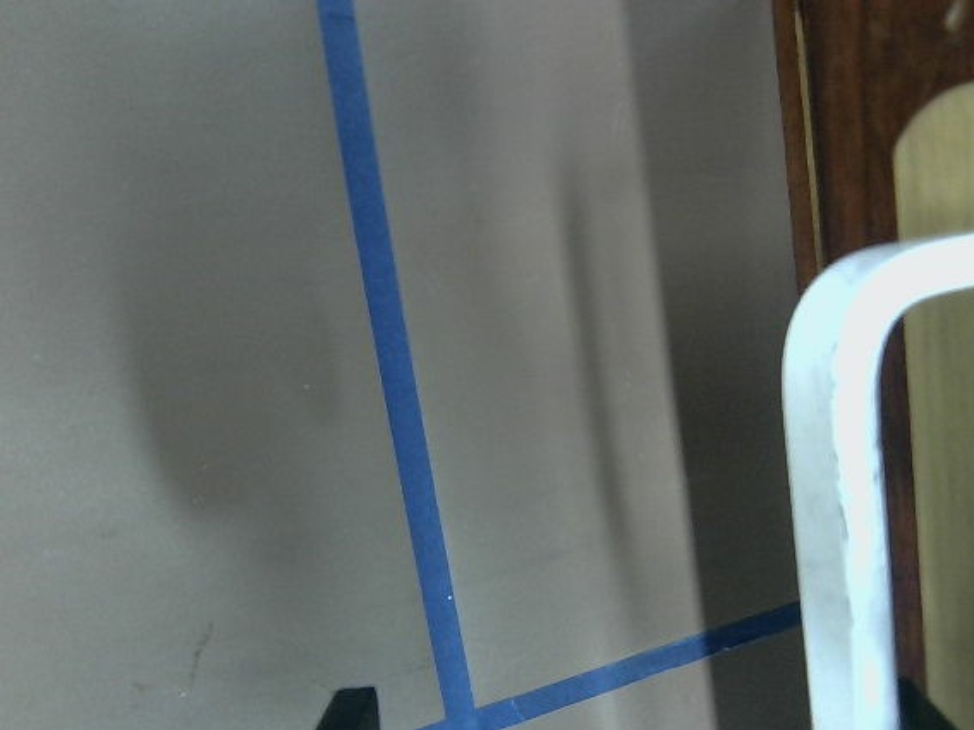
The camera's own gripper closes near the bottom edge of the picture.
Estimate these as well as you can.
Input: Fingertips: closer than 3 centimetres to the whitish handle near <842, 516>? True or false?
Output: false
